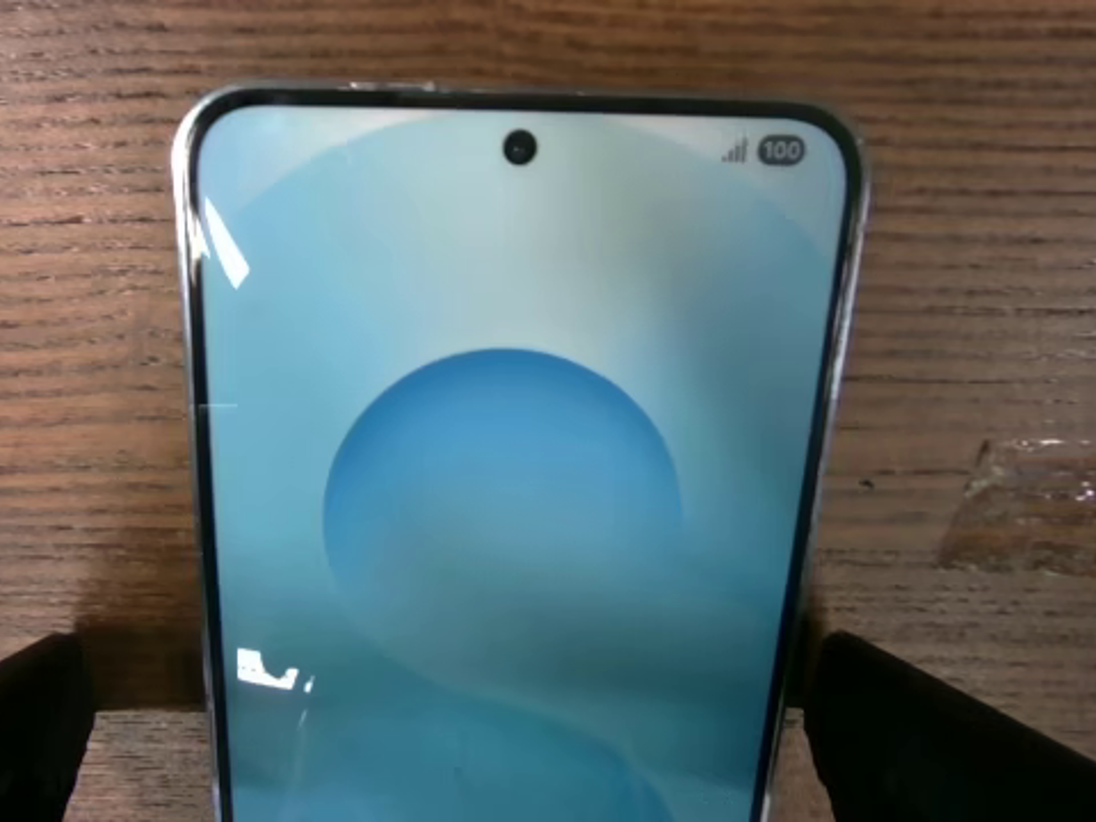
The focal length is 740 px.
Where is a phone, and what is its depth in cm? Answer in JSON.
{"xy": [519, 277], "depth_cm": 8.2}
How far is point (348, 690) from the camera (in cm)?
9.4
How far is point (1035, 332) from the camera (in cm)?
8.8
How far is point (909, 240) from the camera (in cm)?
8.5
